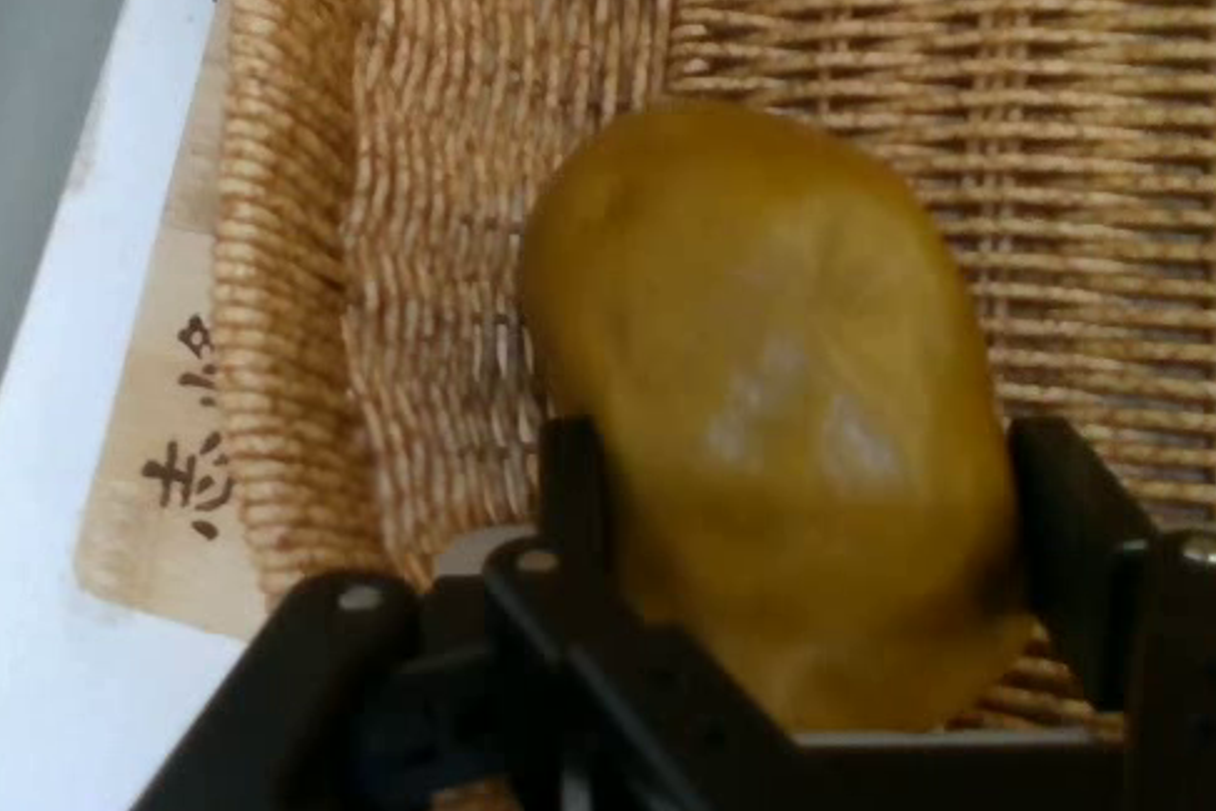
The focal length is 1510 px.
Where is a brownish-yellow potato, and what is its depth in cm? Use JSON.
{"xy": [742, 290], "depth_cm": 17.2}
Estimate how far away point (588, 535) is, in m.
0.15
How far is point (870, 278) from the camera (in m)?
0.17
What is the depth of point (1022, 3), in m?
0.24
